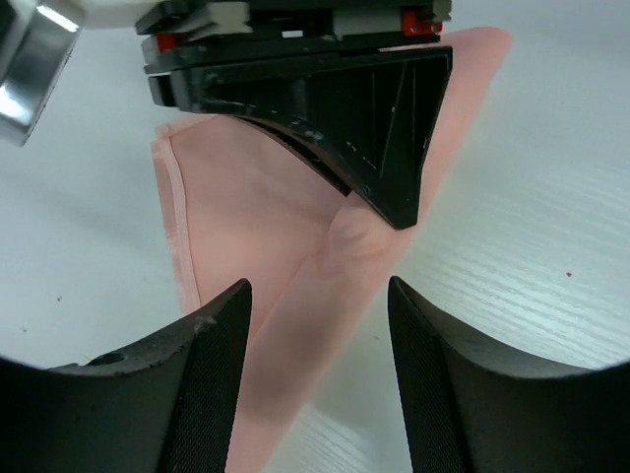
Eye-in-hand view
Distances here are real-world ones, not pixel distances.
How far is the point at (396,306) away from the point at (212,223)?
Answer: roughly 0.137 meters
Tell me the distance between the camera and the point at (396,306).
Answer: Somewhere near 0.132 meters.
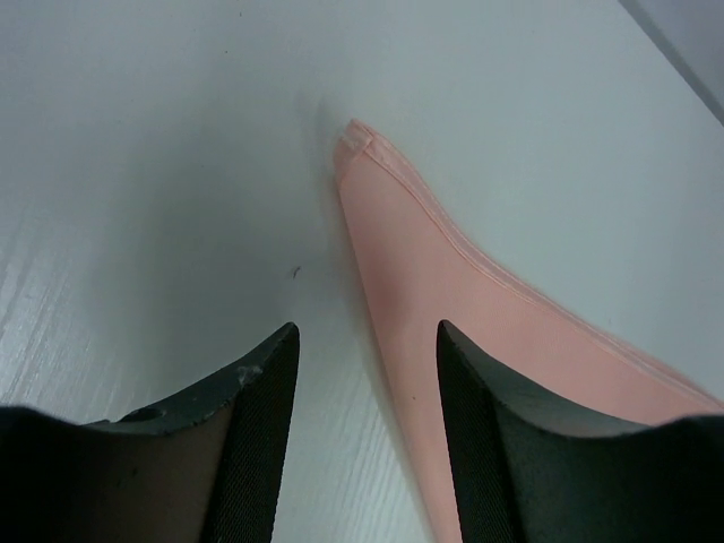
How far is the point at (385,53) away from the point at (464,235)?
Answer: roughly 0.080 meters
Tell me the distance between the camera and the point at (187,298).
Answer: Somewhere near 0.138 meters.
